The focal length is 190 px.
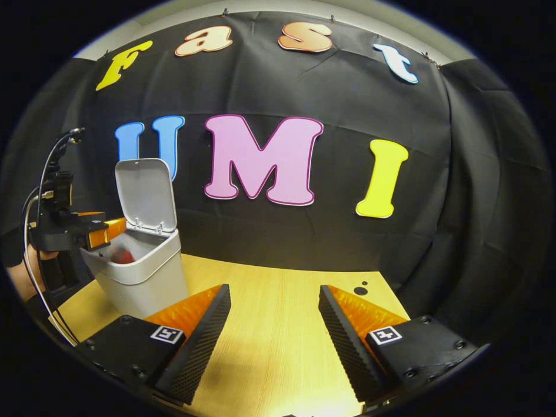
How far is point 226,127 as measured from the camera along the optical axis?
0.490 metres

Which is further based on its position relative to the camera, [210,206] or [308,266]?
[308,266]

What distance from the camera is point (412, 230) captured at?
61.5cm

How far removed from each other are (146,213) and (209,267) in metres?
0.389

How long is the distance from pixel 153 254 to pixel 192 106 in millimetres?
500

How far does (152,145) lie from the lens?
49.6 cm

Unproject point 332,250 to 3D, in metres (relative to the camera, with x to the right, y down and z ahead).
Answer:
(0.202, 0.174, 0.659)

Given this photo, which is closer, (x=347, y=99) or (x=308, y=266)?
(x=347, y=99)

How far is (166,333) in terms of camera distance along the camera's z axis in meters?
0.057

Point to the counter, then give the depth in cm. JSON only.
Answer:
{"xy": [278, 326], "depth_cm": 41.6}

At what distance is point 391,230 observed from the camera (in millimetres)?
615

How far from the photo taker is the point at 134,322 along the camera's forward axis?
0.056 meters

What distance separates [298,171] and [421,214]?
53.8 centimetres

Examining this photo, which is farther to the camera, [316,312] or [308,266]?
[308,266]

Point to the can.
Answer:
(122, 255)

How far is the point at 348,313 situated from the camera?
0.096 metres

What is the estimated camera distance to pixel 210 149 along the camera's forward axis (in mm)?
518

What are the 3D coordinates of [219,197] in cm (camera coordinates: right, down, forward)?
(-18.8, -3.9, 57.9)

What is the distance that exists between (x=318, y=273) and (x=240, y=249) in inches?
12.96
